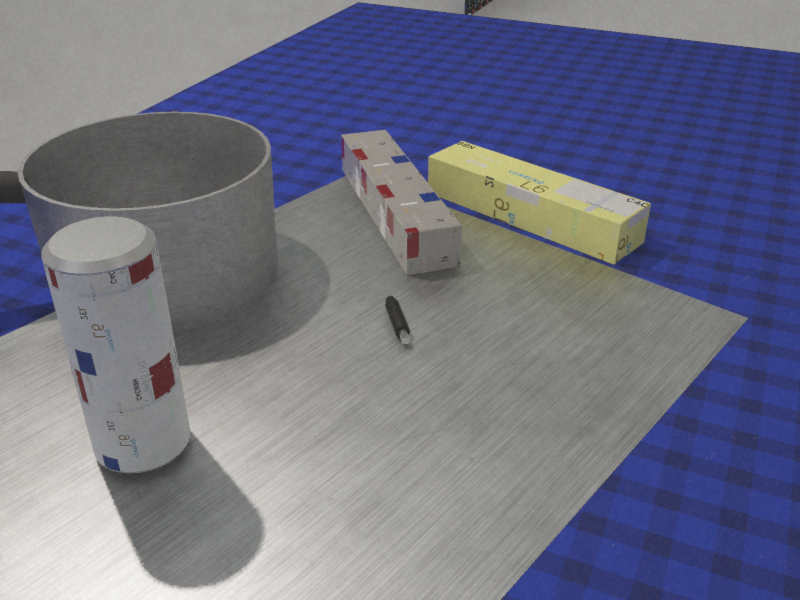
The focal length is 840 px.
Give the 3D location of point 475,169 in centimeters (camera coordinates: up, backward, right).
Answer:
(11.0, -70.7, 6.4)

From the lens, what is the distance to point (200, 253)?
0.55m

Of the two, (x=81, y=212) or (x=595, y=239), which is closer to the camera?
(x=81, y=212)

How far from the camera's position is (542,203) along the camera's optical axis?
668 mm

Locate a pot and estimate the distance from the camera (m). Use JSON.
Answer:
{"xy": [162, 168], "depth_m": 0.675}

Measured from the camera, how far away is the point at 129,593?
39.2cm

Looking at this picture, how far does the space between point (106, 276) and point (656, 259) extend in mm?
430

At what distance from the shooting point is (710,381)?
0.53m

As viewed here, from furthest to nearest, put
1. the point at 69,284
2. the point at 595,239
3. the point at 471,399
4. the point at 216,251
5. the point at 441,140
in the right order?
the point at 441,140 > the point at 595,239 > the point at 216,251 > the point at 471,399 > the point at 69,284

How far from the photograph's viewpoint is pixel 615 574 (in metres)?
0.40

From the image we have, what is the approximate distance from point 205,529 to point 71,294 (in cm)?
13.5

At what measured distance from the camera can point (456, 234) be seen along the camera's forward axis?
62.4 centimetres

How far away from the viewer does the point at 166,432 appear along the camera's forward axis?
448 millimetres

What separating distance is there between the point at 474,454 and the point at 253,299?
0.21m

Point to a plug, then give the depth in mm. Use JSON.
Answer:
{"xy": [397, 319], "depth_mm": 565}

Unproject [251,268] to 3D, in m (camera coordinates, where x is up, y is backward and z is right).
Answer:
(0.022, -0.585, -0.104)

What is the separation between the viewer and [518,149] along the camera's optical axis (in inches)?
32.87

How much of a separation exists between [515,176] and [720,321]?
207mm

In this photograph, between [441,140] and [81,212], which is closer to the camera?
[81,212]
